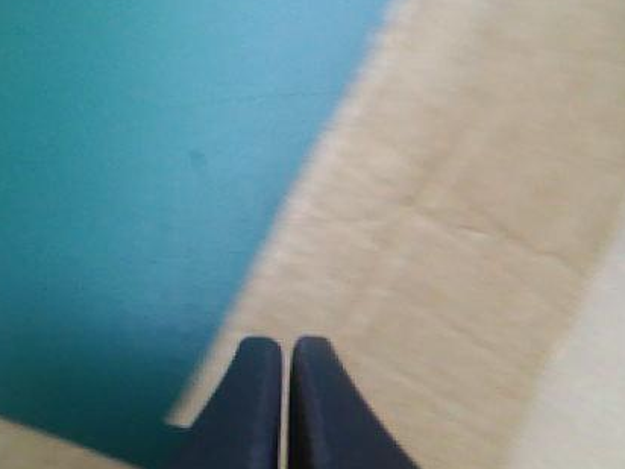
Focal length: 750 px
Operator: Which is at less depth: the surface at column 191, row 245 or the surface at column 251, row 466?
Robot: surface at column 251, row 466
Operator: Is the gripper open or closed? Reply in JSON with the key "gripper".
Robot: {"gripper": "closed"}
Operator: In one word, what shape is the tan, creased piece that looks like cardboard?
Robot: Rectangular
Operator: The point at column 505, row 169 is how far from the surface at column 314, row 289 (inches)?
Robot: 3.1
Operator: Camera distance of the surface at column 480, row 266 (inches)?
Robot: 10.5
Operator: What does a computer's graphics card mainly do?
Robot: It renders images for the display.
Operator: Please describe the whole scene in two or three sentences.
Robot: The dark tips of a gripper reach in from the bottom of a blurry view. Beyond them is a tan, creased strip that looks like cardboard, running diagonally beside a smooth blue-green surface. A pale area shows at the lower right, and another bit of tan is at the bottom left.
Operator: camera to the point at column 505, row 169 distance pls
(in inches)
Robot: 10.5
